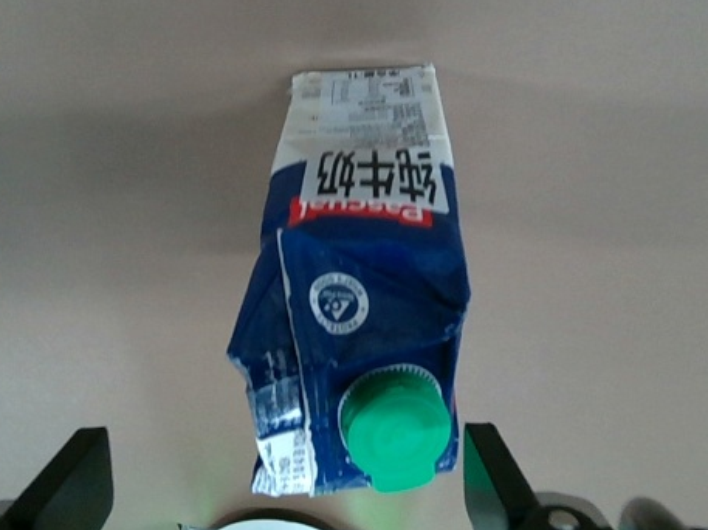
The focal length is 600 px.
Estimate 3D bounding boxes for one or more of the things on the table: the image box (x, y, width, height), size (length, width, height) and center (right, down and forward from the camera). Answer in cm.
- blue milk carton: [228, 65, 241, 431]; [6.7, 6.6, 20.3]; [0.4, -1.9, 24.5] cm

